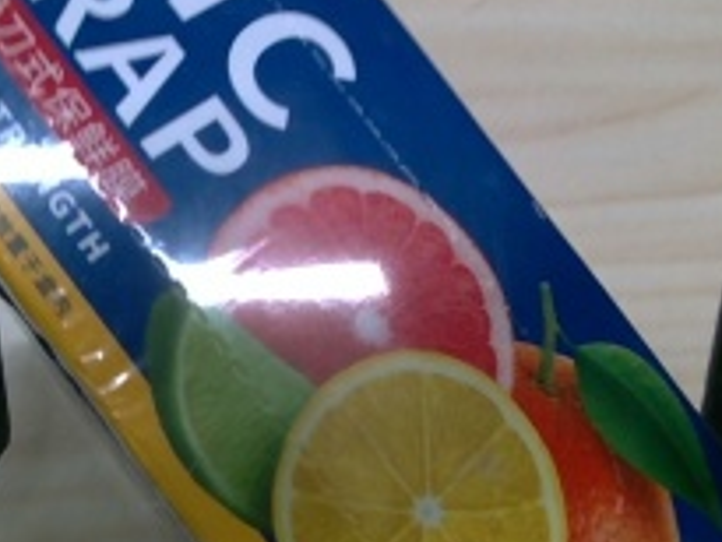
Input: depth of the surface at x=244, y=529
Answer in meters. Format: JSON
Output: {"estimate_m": 0.08}
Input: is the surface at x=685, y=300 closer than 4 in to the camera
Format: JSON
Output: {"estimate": false}
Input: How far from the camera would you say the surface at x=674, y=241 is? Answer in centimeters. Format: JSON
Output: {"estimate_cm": 16}
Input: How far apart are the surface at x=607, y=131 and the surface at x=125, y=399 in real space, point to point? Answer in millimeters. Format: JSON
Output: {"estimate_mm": 120}
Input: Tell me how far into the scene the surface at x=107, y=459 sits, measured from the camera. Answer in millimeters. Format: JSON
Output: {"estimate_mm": 115}
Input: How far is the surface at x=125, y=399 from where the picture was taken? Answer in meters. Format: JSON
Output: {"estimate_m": 0.07}
